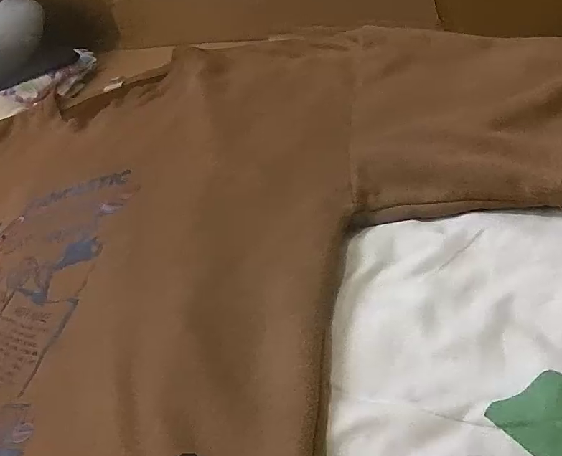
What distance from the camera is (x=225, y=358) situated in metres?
0.252

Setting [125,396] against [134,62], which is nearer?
[125,396]

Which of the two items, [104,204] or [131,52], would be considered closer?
[104,204]

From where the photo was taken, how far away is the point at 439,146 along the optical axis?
30.9cm

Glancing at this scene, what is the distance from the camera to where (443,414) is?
0.204 meters

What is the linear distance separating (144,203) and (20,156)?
252 millimetres

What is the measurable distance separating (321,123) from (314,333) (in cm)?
17.4

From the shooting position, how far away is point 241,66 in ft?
1.605

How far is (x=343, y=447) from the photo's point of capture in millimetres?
210

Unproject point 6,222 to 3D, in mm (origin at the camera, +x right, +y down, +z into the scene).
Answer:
(-253, -16, 452)

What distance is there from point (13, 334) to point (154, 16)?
0.501m

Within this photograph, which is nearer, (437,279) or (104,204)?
(437,279)

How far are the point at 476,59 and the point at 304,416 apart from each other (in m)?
0.286

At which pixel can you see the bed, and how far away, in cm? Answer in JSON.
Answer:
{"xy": [526, 298], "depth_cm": 22.8}

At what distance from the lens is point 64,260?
1.228ft

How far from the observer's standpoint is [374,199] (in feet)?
0.989

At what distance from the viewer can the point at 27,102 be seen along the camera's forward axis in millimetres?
659

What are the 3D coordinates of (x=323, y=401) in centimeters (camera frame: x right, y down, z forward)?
(1.8, 7.6, 22.8)
